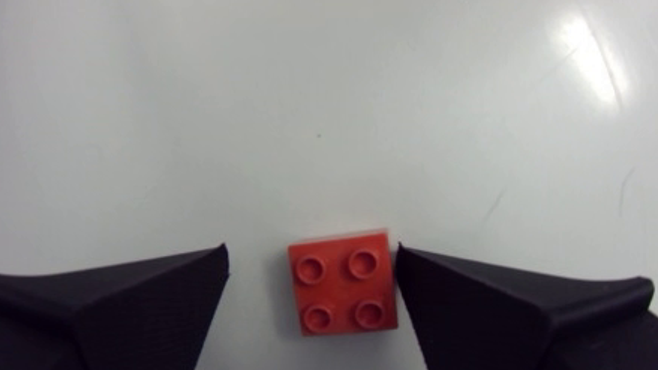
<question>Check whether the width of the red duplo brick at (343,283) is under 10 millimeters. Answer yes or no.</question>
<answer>No</answer>
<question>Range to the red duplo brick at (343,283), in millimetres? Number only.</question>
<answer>100</answer>
